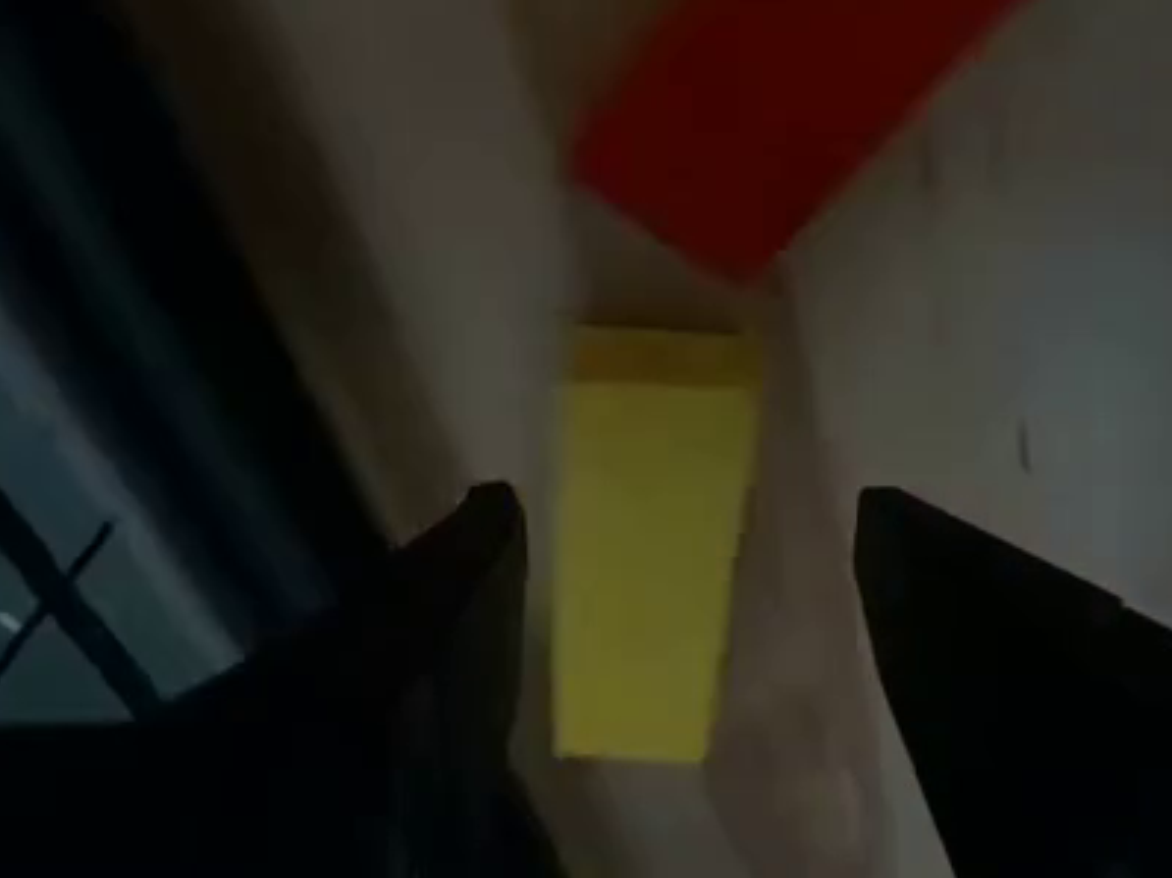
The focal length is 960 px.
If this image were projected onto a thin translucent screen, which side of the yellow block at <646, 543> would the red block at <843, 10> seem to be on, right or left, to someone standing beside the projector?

right

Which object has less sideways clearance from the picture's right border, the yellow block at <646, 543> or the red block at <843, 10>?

the red block

